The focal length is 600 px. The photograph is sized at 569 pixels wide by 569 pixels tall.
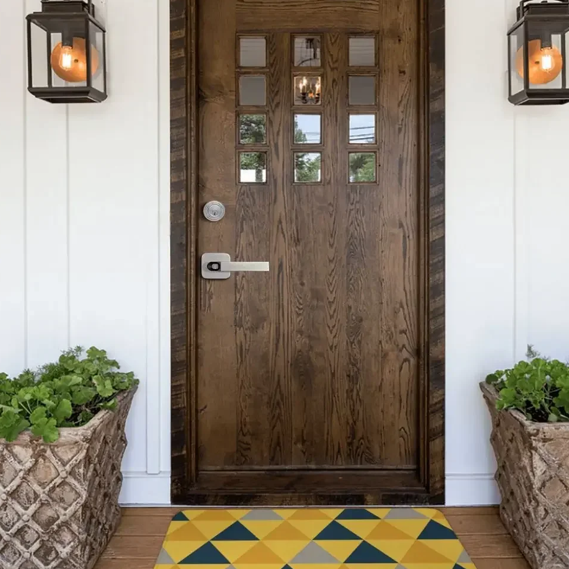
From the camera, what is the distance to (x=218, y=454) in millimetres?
2428

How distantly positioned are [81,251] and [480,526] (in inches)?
68.2

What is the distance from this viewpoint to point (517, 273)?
2.22 meters

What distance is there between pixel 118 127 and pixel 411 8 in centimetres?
120

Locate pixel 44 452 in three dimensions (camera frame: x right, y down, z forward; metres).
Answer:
(-0.68, 0.47, 1.74)

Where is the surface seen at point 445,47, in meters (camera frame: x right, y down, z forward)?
(0.59, -0.87, 2.17)

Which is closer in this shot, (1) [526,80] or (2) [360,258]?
(1) [526,80]

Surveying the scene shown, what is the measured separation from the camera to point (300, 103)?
2.31 m

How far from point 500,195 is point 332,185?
0.63 metres

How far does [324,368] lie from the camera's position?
239cm

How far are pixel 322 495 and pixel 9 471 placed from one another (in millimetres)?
1089

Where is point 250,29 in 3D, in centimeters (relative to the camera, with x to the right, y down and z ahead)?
(-13, -98, 229)

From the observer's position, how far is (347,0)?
2.27m

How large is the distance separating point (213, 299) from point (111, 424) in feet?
2.06

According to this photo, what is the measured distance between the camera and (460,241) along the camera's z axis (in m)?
2.22

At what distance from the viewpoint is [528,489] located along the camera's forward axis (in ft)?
5.91

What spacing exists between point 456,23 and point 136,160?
1.28 meters

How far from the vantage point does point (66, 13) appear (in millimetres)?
1992

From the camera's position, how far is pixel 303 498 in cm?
228
